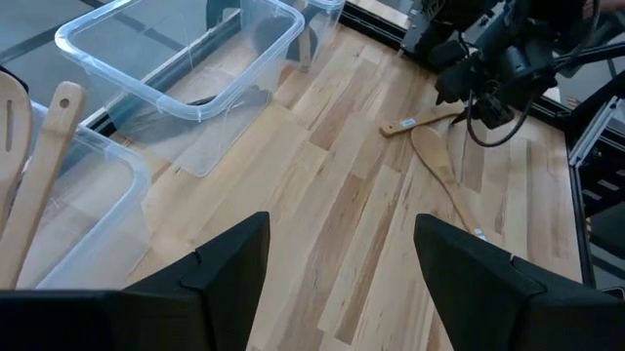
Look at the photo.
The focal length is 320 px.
<question>Length of the straight line joining the point at column 422, row 332 and the point at column 51, row 24, in cm?</question>
<answer>229.9 cm</answer>
<question>Is the gap between the camera and the point at column 491, row 136 smaller than 40 cm?</question>
<answer>No</answer>
<question>Can you tell how far the point at column 51, row 24 is from the camera, in cm?</question>
<answer>171.2 cm</answer>
<question>What's the camera depth reading for the point at column 385, row 179, in cm?</question>
<answer>51.7 cm</answer>
